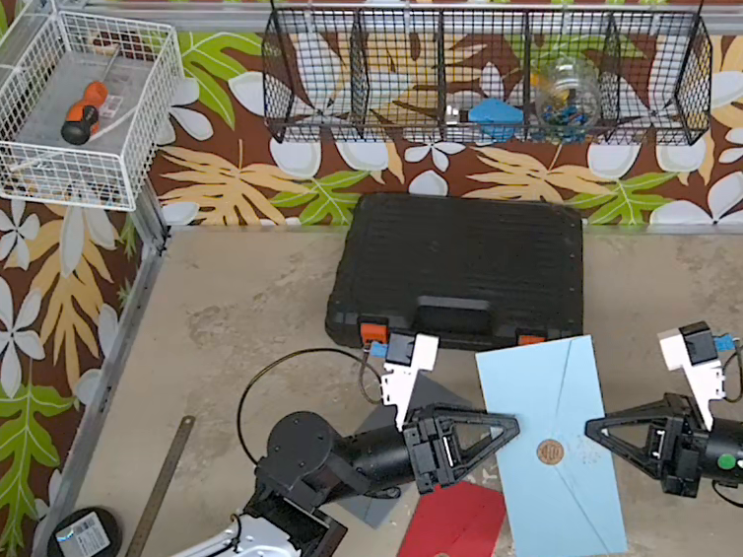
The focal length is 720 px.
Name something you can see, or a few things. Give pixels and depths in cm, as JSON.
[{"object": "black round tape measure", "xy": [84, 542], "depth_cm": 87.5}, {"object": "clear jar in basket", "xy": [569, 111], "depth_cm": 97.5}, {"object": "orange black screwdriver", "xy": [80, 117], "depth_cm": 81.1}, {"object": "white wire basket", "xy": [134, 60], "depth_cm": 96.3}, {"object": "black wire basket", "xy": [479, 61], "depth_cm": 99.3}, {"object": "blue object in basket", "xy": [499, 117], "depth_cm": 96.1}]
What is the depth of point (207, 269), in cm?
118.6
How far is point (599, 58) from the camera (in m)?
0.99
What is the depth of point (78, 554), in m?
0.87
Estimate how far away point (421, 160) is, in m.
1.16
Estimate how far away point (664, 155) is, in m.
1.16
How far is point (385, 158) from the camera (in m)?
1.16
